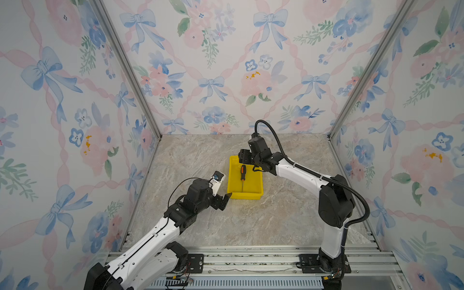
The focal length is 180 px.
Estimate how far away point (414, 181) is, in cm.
68.5
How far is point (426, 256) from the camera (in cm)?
65.0
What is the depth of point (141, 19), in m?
0.75
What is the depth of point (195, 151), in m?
1.15
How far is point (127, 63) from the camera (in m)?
0.86
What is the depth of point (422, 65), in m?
0.66
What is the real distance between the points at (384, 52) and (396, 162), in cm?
49.5
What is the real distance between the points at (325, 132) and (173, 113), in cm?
102.1
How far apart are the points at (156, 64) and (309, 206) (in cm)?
104.8
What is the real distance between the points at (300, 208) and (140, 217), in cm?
80.0
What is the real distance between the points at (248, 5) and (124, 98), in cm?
69.9
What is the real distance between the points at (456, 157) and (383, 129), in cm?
31.2
